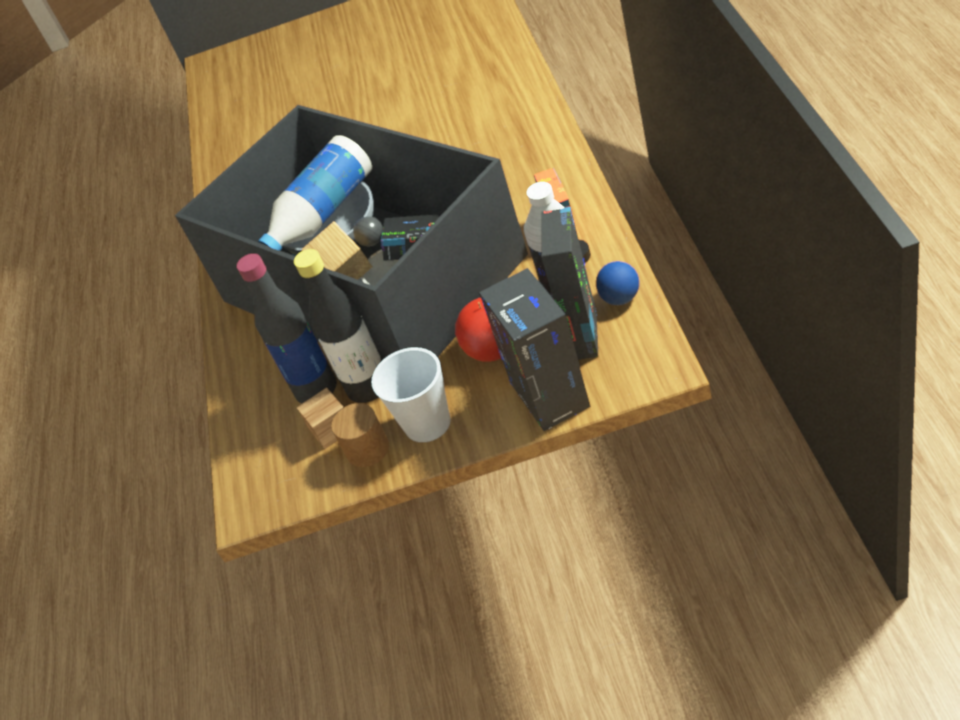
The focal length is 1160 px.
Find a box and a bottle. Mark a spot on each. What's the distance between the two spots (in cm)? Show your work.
Box: pixel (536, 348), depth ≈ 130.9 cm
Bottle: pixel (339, 329), depth ≈ 141.2 cm
Offset in the image plane ≈ 23.5 cm
Depth offset = 141.2 - 130.9 = 10.3 cm
Distance = √(offset in the image plane² + depth offset²) = √(23.5² + 10.3²) = 25.7 cm
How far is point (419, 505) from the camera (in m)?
2.187
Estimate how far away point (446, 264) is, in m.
1.484
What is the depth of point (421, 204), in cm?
169.0
